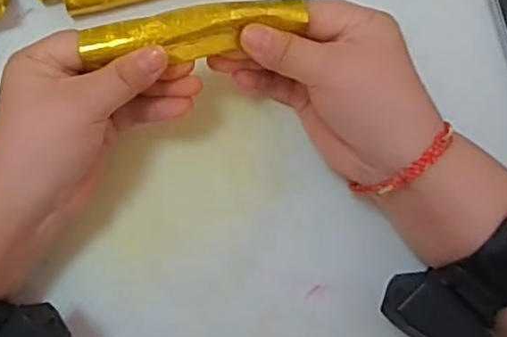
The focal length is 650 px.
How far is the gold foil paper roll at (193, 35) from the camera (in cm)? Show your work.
Edges: (79, 54), (309, 13)
True span ≈ 13.5 cm
Span in pixels = √((309 - 79)² + (54 - 13)²) = 234 px
Depth = focal length · true span / span in pixels = 650 · 13.5 / 234 = 37.5 cm
